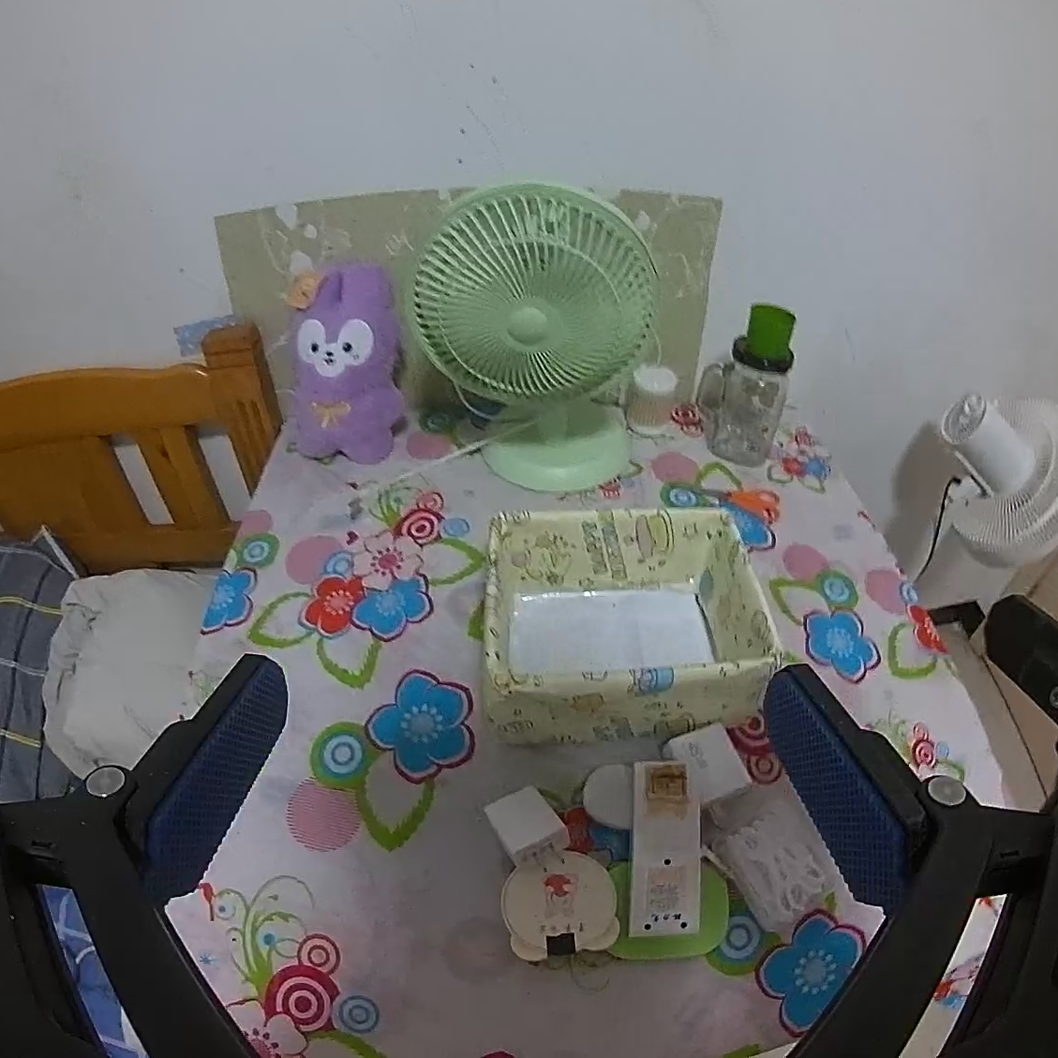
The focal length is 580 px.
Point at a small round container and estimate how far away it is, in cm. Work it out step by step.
Location: (653, 398)
Opposite edges: (651, 365), (651, 433)
Size in the image = 433 - 365 = 68 px
True size ≈ 8.3 cm
Depth = focal length · true size / size in the image = 580 · 8.3 / 68 = 70.8 cm
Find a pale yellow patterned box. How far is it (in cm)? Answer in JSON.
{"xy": [628, 637], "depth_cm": 46.1}
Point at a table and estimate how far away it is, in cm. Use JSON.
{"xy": [365, 778], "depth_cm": 37.4}
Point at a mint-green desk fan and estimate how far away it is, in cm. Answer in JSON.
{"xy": [534, 328], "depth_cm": 44.7}
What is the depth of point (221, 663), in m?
0.441
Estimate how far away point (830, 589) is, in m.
0.503
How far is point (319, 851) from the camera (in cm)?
32.7
